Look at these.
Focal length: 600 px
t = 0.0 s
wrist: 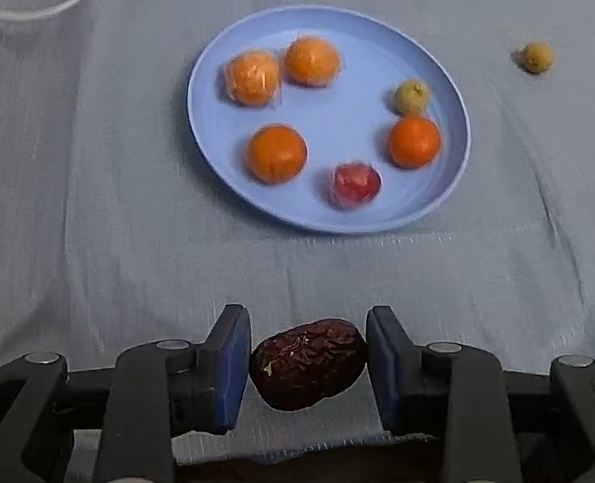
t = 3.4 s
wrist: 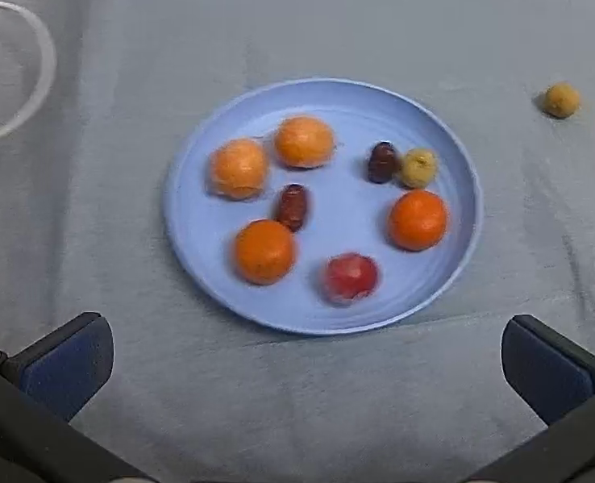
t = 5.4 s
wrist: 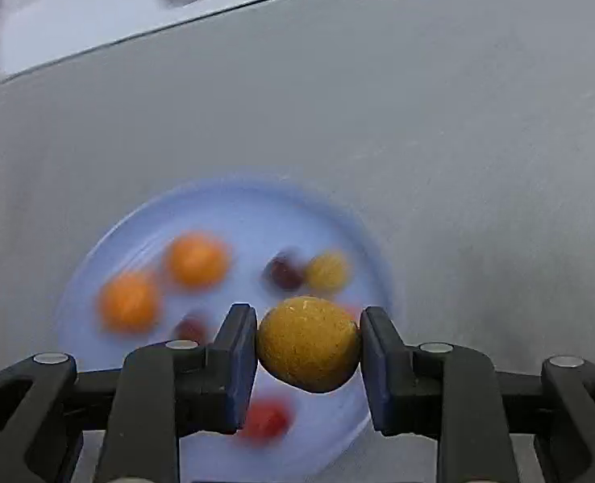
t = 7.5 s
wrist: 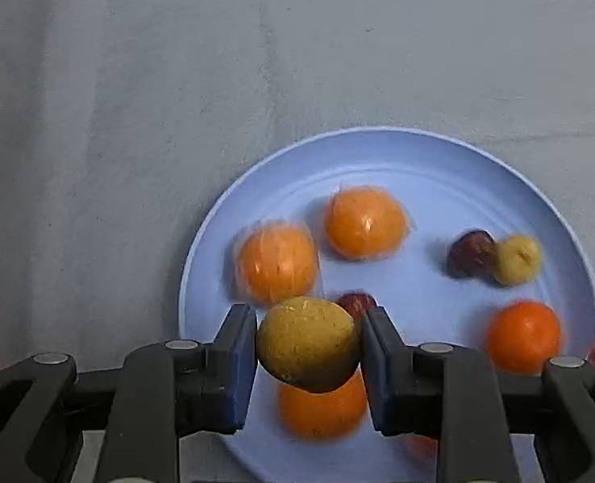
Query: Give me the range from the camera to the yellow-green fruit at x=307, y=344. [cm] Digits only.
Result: 13.3
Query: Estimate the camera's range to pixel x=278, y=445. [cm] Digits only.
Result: 25.0
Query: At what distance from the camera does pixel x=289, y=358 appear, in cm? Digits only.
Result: 13.3
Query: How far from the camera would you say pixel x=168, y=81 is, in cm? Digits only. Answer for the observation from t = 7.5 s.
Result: 36.0
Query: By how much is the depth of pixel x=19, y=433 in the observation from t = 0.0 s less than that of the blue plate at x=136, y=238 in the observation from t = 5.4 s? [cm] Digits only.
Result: 29.9
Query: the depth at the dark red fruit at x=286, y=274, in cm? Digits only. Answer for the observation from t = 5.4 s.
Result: 35.2
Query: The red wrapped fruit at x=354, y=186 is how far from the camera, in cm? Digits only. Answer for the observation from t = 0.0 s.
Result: 37.6
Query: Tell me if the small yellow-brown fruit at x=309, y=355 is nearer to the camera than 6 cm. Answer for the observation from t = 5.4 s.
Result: no
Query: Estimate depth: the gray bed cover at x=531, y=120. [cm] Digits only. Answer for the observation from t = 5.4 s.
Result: 41.8
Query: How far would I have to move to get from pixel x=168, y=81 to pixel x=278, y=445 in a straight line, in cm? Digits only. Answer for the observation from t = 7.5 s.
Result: 23.0
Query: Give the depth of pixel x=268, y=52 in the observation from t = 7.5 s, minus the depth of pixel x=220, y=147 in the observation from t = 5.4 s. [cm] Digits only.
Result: -6.2
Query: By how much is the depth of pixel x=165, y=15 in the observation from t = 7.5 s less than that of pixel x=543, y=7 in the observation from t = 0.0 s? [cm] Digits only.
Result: 14.0
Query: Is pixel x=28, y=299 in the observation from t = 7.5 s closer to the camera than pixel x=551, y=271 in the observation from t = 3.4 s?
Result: yes
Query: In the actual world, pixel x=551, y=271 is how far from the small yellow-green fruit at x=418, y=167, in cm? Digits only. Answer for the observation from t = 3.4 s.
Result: 11.2
